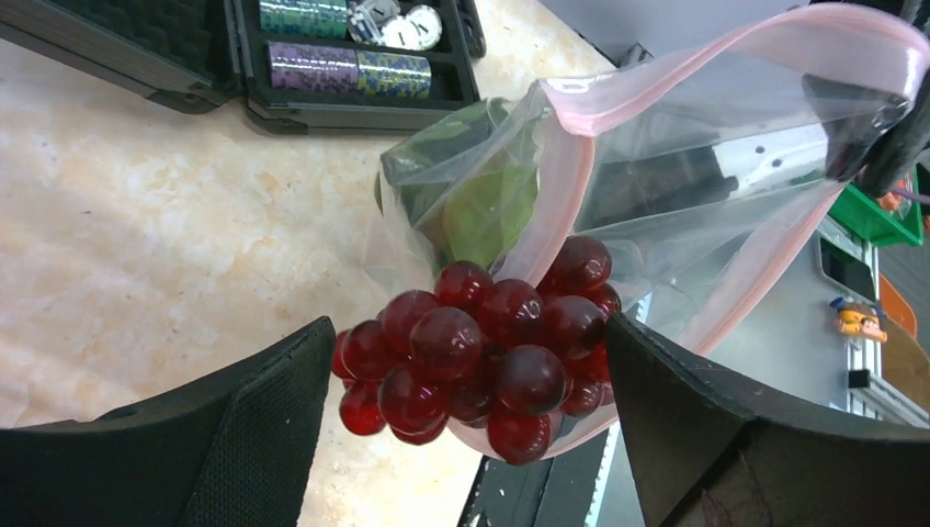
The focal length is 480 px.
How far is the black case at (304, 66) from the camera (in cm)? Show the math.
Physical size ≈ 30.9 cm
Edges: (71, 66), (471, 66)
Size in pixels = 471 - 71 = 400 px
Distance = focal length * physical size / size in pixels = 480 * 30.9 / 400 = 37.1 cm
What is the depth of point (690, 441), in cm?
9.1
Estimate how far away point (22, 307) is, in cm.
30.1
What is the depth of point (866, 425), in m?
0.064
